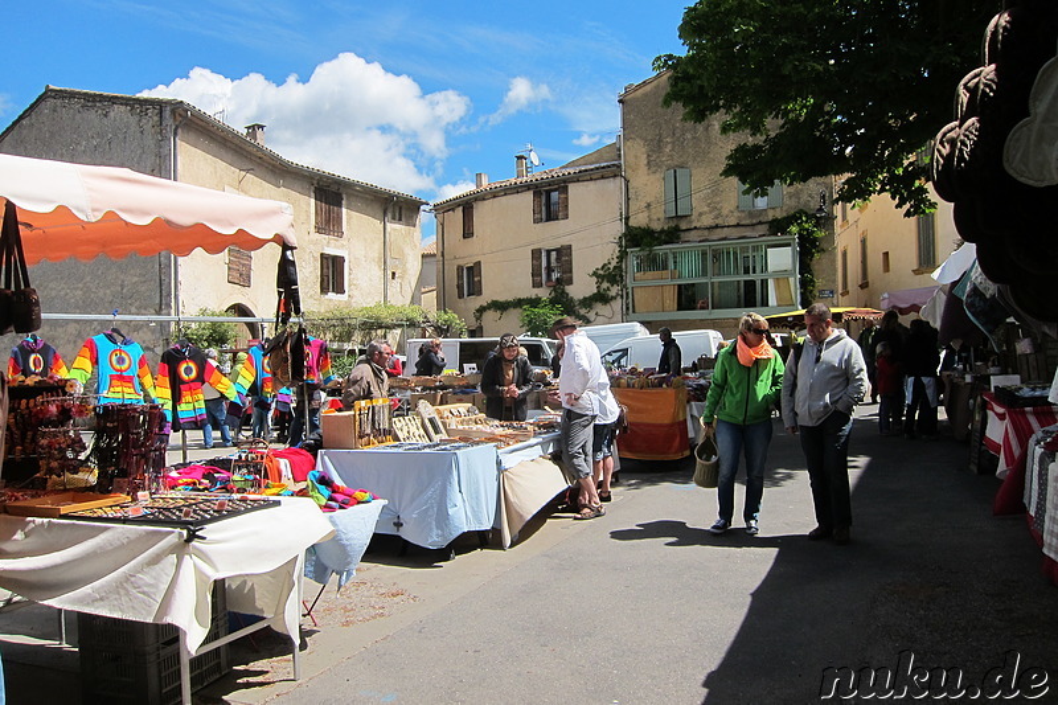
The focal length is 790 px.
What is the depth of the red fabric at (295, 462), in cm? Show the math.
Edges: (274, 456), (313, 456)
True span ≈ 29.9 cm
Span in pixels = 313 − 274 = 39 px
Distance from the camera = focal length × true span / span in pixels = 790 × 29.9 / 39 = 605.7 cm
